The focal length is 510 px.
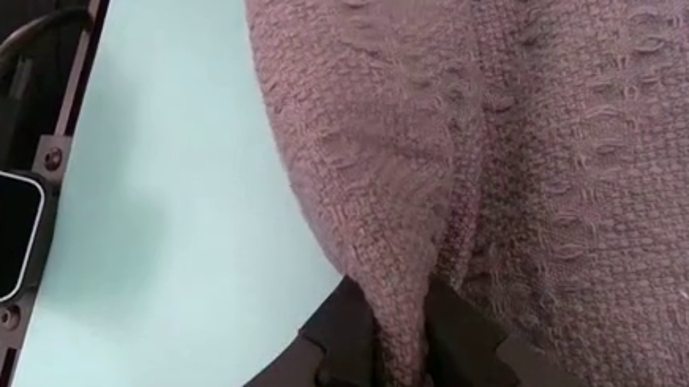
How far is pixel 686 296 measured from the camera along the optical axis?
11.2 cm

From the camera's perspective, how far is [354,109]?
11.0 centimetres

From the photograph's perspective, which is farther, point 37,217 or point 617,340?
point 37,217

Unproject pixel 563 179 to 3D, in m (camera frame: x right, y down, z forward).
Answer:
(0.054, -0.003, 0.128)

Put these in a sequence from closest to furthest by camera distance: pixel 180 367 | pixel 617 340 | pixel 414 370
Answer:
pixel 414 370 → pixel 617 340 → pixel 180 367

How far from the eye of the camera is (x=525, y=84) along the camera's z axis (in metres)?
0.139

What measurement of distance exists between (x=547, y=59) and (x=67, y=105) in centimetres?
17.8

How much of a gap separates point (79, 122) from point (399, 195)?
0.496 feet

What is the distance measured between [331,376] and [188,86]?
5.62 inches

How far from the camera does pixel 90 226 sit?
0.185m

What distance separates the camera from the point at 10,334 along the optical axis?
0.621 feet

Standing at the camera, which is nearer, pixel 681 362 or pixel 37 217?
pixel 681 362

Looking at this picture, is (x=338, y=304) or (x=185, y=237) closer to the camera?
(x=338, y=304)

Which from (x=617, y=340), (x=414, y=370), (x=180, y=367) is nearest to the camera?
(x=414, y=370)

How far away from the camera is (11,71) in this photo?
18.8 centimetres

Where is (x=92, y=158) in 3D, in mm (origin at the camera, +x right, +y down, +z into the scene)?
(-95, -13, 191)

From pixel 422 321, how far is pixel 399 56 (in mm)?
63

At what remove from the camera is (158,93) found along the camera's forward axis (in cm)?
18.4

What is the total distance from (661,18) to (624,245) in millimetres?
59

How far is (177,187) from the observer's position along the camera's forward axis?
17.3 centimetres

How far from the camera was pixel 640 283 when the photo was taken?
11.6cm

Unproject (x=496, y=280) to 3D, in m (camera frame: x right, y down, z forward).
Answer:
(0.038, 0.022, 0.128)
